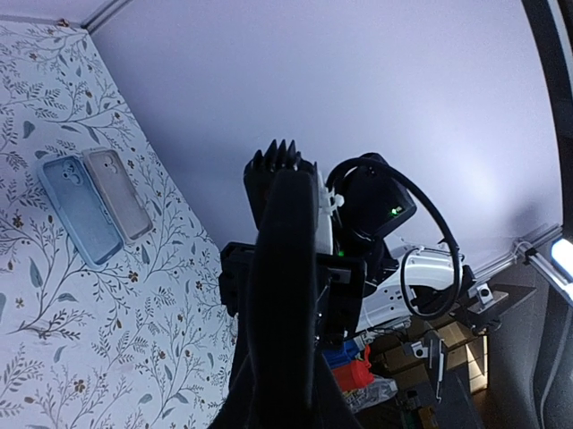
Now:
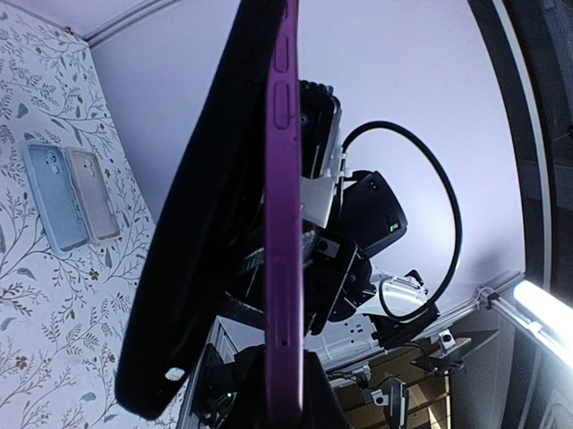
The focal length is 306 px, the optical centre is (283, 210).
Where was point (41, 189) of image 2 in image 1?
[64, 206]
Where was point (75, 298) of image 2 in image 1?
[119, 307]
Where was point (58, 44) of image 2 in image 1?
[54, 42]
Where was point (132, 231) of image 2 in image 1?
[164, 218]
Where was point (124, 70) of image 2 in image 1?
[130, 49]
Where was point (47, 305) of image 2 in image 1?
[93, 322]
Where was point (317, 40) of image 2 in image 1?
out of view
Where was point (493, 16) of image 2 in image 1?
out of view
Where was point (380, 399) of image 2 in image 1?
[420, 352]
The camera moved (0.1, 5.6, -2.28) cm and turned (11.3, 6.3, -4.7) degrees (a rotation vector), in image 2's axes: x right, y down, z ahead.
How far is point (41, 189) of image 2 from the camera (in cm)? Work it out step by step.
In image 1: (64, 206)
Lens distortion: too large to triangulate
Depth ~ 29.8 cm
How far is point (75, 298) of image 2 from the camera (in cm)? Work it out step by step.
In image 1: (119, 307)
Lens distortion: too large to triangulate
Depth ~ 30.3 cm
